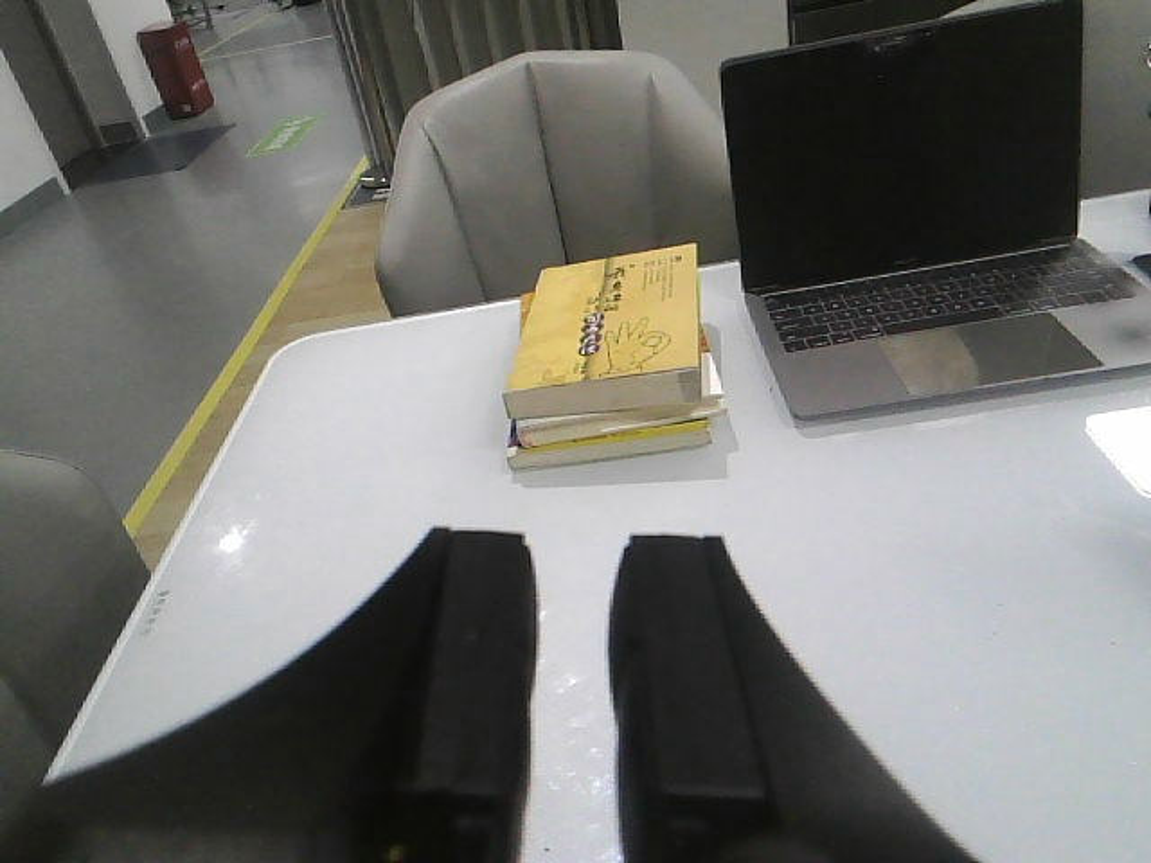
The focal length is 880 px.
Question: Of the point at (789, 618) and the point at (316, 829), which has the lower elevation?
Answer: The point at (789, 618) is lower.

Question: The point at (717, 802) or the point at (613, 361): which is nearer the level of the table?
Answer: The point at (613, 361) is lower.

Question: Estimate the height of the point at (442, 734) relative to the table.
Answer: Its height is 32.8 cm.

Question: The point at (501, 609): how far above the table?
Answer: It's 32.3 cm up.

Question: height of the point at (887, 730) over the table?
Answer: It's 0.0 cm up.

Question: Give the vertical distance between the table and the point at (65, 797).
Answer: Its height is 34.5 cm.

